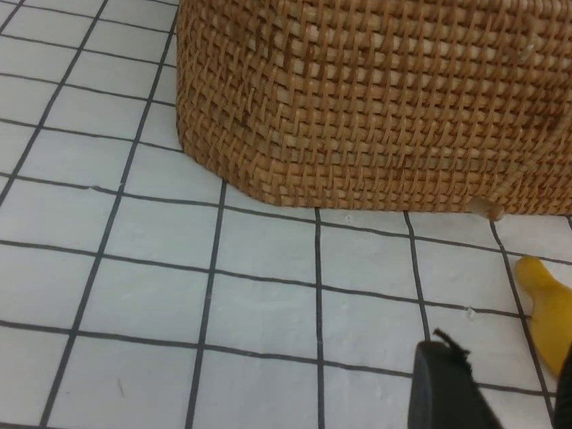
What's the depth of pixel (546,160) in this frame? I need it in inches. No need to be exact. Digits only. 12
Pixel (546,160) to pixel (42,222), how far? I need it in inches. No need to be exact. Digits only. 9
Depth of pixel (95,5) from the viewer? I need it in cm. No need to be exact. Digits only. 39
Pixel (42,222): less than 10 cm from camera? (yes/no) no
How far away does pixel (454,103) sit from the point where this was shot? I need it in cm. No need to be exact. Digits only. 26
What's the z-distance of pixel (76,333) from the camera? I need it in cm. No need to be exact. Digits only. 22
